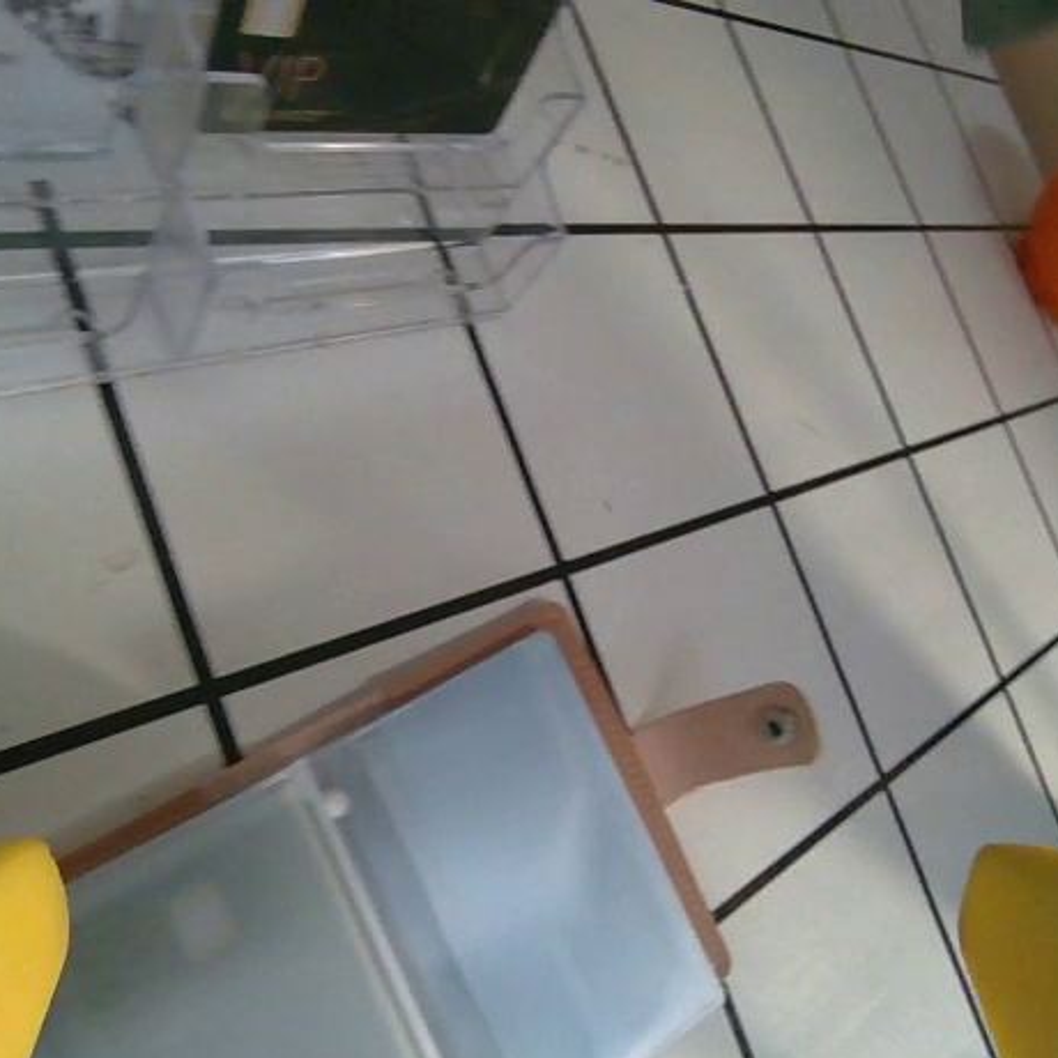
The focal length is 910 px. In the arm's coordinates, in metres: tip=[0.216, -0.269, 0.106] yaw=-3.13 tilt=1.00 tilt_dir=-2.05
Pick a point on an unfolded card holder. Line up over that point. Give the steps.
Unfolded card holder: pixel (525, 780)
Where the gripper would land: (215, 896)
Error right in the image ≈ 0.069 m
Error up in the image ≈ 0.025 m
Image right, in the arm's axes = (cos(yaw), sin(yaw)) = (cos(-3.13), sin(-3.13)) = (-1.000, -0.012)
Image up, in the arm's axes = (-sin(yaw), cos(yaw)) = (0.012, -1.000)
Move = error right * image right + error up * image up = 0.069 * (-1.000, -0.012) + 0.025 * (0.012, -1.000) = (-0.069, -0.026) m
Goal = tip + move = (0.216, -0.269) + (-0.069, -0.026) = (0.147, -0.295) m
Distance to move = sqrt((-0.069)^2 + (-0.026)^2) = 0.074 m
Lined up to begin with (within 0.02 m)? 0.074 >= 0.02, so no
